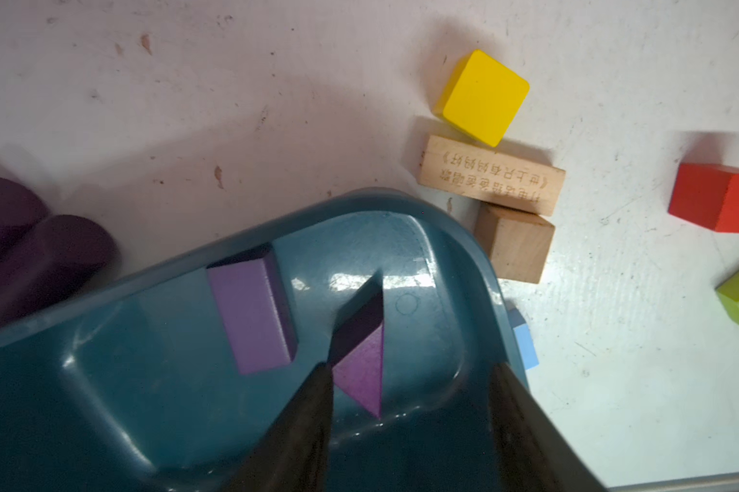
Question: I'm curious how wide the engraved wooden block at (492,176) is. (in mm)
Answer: 24 mm

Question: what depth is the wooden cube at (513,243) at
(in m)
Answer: 0.158 m

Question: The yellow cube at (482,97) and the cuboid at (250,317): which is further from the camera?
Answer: The cuboid

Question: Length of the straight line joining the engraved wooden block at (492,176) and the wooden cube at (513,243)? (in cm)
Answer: 3.3 cm

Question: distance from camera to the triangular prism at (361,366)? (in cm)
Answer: 16.8 cm

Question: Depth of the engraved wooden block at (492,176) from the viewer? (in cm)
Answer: 16.4 cm

